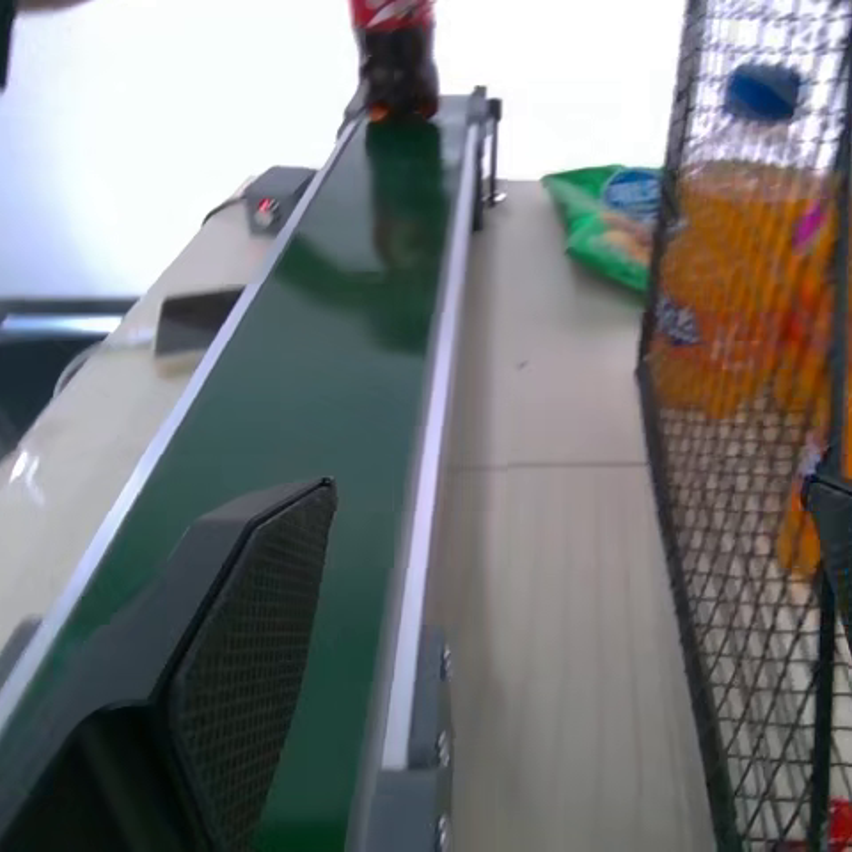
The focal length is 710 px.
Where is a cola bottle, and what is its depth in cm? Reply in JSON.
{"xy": [396, 63], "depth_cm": 51.3}
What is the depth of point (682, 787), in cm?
22.3
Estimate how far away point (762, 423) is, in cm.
21.4
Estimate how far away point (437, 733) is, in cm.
16.2
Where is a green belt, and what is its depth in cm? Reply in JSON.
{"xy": [295, 409], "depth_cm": 25.6}
